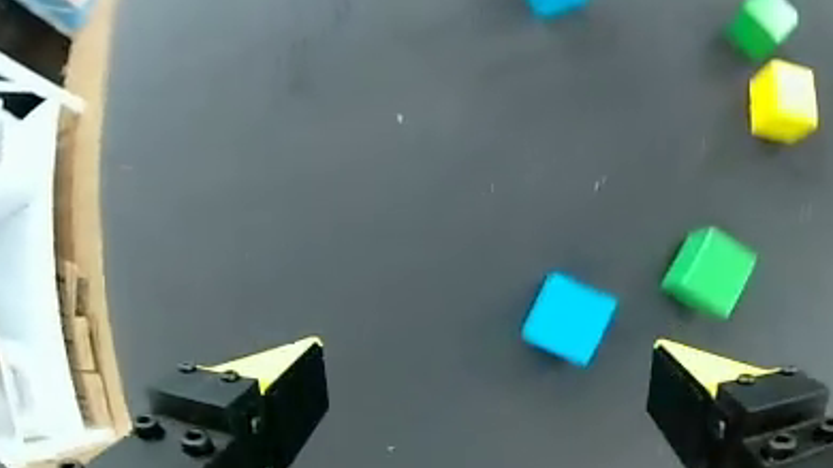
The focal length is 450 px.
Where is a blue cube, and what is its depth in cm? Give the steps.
Pixel: (569, 319)
Opposite edges: (551, 354), (585, 285)
Size in pixels = sqrt((585 - 551)**2 + (354 - 285)**2) = 77 px
Real size ~ 3.3 cm
Distance from the camera = focal length * real size / size in pixels = 450 * 3.3 / 77 = 19.3 cm
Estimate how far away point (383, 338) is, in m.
0.212
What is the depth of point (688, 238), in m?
0.210
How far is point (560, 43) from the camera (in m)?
0.243
